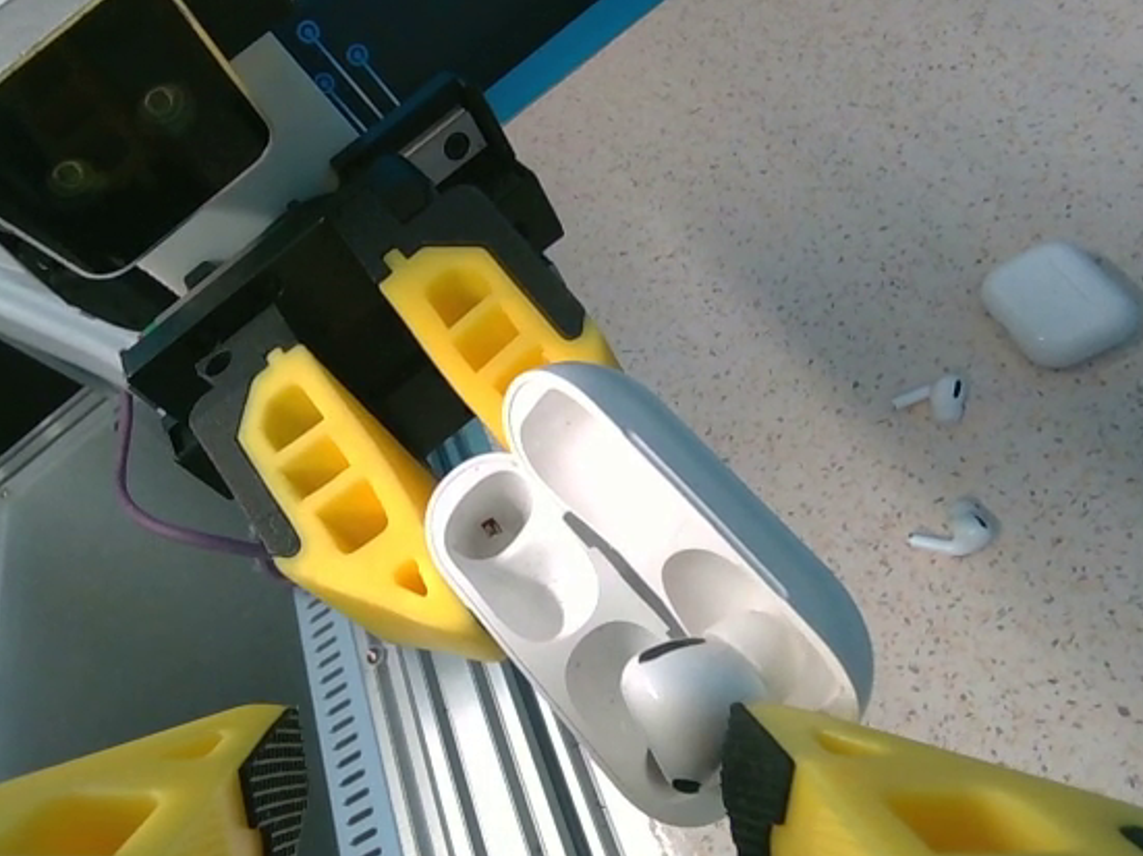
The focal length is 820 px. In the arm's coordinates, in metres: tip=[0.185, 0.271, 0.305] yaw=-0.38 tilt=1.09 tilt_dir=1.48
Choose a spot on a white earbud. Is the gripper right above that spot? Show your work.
White earbud: pixel (685, 685)
Spot straight below the gripper: (591, 772)
Offset right in the image ≈ 0.018 m
Offset up in the image ≈ 0.006 m
Image right, in the arm's axes = (cos(yaw), sin(yaw)) = (cos(-0.38), sin(-0.38)) = (0.929, -0.371)
Image up, in the arm's axes = (-sin(yaw), cos(yaw)) = (0.371, 0.929)
Move = offset right · image right + offset up · image up = 0.018 · (0.929, -0.371) + 0.006 · (0.371, 0.929) = (0.019, -0.001) m
Goal = tip + move = (0.185, 0.271) + (0.019, -0.001) = (0.204, 0.270) m
Length of the move = √(0.019² + (-0.001)²) = 0.019 m
Lined up (within 0.02 m)? 0.019 < 0.02, so yes
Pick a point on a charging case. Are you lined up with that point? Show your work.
Charging case: pixel (602, 539)
Spot straight below the gripper: (591, 772)
Offset right in the image ≈ 0.009 m
Offset up in the image ≈ 0.027 m
Image right, in the arm's axes = (cos(yaw), sin(yaw)) = (cos(-0.38), sin(-0.38)) = (0.929, -0.371)
Image up, in the arm's axes = (-sin(yaw), cos(yaw)) = (0.371, 0.929)
Move = offset right · image right + offset up · image up = 0.009 · (0.929, -0.371) + 0.027 · (0.371, 0.929) = (0.018, 0.022) m
Goal = tip + move = (0.185, 0.271) + (0.018, 0.022) = (0.203, 0.293) m
Length of the move = √(0.018² + 0.022²) = 0.028 m
Lined up (within 0.02 m)? 0.028 ≥ 0.02, so no
